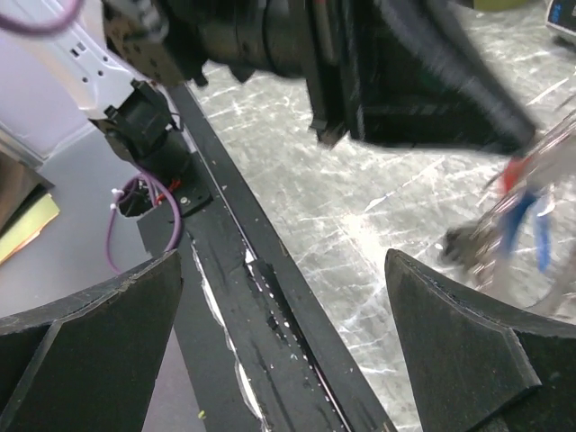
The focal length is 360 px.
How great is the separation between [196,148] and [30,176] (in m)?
0.339

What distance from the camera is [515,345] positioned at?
6.2cm

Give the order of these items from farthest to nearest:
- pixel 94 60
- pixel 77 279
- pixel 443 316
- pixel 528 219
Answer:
pixel 77 279 > pixel 94 60 > pixel 528 219 > pixel 443 316

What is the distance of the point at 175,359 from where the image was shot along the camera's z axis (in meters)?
0.380

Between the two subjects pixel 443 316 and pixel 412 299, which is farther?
pixel 412 299

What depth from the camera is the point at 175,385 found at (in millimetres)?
365

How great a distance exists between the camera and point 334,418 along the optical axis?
1.006ft

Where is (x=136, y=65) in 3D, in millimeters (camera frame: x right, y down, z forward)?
(-118, -112, 262)

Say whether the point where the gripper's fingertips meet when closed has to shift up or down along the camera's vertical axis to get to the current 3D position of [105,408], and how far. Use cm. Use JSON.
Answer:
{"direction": "down", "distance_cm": 3.2}

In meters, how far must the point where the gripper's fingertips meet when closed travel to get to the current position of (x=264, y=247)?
0.283

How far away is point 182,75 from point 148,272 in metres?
0.175

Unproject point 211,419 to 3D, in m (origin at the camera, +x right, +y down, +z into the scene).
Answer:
(-0.079, 0.195, 0.334)

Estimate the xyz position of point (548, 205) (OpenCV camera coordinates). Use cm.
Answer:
(25.1, -0.9, 34.7)

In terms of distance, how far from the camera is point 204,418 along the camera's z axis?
33.7cm

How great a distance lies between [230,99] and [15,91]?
1.276ft

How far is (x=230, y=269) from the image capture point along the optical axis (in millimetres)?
423

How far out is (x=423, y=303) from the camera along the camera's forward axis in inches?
4.18

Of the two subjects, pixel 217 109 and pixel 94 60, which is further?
pixel 217 109

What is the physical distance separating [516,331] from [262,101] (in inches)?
22.40

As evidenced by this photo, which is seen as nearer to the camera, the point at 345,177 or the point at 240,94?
the point at 345,177

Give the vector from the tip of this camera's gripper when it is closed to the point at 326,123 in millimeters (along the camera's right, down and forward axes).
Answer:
(22, -66, 38)

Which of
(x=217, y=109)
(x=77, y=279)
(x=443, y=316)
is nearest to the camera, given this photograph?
(x=443, y=316)

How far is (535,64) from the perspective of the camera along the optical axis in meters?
0.446

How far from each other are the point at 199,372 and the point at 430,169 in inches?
13.34

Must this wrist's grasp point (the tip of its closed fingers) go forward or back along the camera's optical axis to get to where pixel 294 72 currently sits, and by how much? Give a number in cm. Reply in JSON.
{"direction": "forward", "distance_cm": 5.0}

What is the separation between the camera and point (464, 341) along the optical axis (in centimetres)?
8.1

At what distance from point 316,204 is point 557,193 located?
25.2 centimetres
